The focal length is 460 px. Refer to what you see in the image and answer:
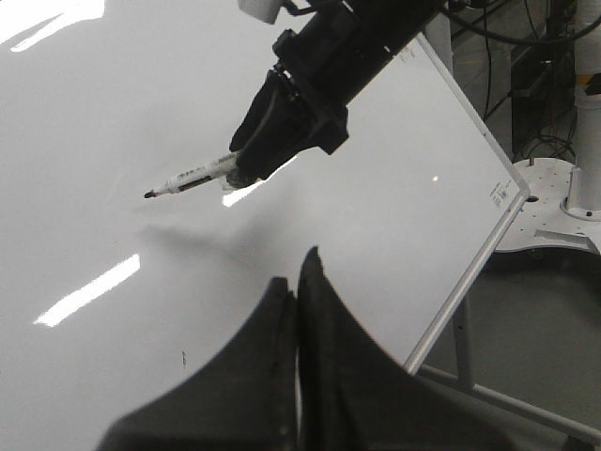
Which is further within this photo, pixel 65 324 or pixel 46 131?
pixel 46 131

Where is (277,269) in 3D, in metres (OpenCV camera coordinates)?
(-0.024, 0.065, 0.464)

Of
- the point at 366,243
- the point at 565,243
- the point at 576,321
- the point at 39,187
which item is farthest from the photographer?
the point at 565,243

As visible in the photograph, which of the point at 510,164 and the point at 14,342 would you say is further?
the point at 510,164

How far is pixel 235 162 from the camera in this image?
371mm

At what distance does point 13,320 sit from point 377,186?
15.91 inches

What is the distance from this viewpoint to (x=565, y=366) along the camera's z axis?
4.511ft

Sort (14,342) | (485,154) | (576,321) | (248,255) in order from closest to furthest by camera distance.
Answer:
(14,342) → (248,255) → (485,154) → (576,321)

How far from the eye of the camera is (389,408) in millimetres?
65

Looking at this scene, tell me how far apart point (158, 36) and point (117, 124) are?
118 millimetres

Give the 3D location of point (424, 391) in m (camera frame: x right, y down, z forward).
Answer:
(0.019, 0.029, 0.071)

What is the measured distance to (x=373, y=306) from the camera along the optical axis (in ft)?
1.678

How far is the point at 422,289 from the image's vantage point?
56.1cm

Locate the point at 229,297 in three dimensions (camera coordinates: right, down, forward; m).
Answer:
(-0.066, 0.086, 0.427)

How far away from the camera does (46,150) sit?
38.5 cm

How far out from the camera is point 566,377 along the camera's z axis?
1346 millimetres

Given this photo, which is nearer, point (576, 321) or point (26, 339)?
point (26, 339)

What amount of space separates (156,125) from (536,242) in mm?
1669

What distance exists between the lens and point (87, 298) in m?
0.365

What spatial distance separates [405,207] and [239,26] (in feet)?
0.985

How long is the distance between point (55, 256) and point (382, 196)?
1.205 ft

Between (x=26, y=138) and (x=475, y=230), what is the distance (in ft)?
1.818

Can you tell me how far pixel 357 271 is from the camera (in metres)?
0.516
